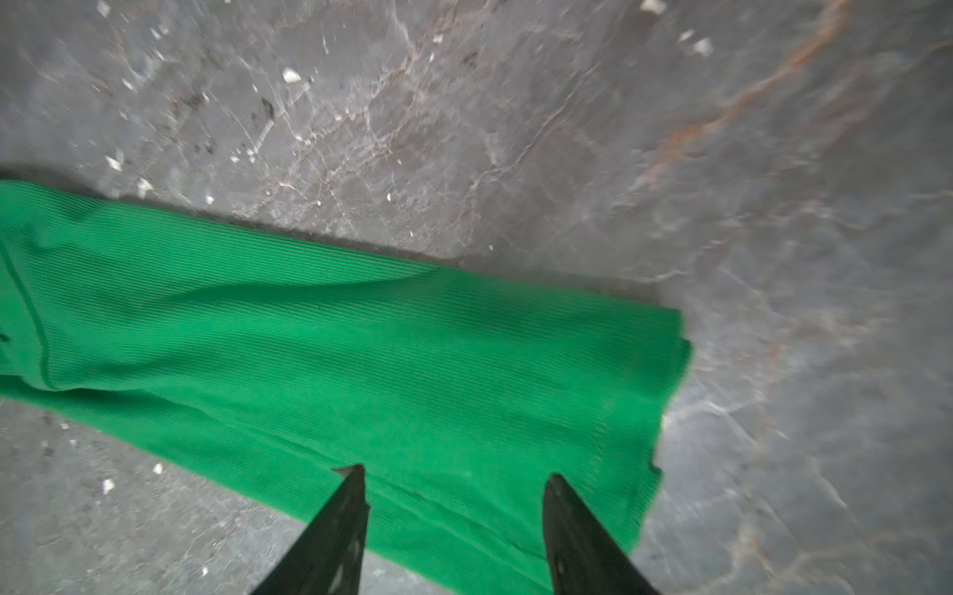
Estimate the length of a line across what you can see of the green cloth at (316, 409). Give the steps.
Actual size ≈ 15.0 cm
Edge pixels: (296, 517), (348, 250)
Apparent size = √((348 − 296)² + (517 − 250)²) = 272 px
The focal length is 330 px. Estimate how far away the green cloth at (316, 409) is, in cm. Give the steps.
Depth = focal length × actual size ÷ apparent size = 330 × 15.0 ÷ 272 = 18.2 cm
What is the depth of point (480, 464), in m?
0.16
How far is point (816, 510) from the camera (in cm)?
14.0
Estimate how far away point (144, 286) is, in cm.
19.2
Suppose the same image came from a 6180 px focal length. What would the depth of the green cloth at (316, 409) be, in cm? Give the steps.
Depth = focal length × actual size ÷ apparent size = 6180 × 15.0 ÷ 272 = 340.8 cm
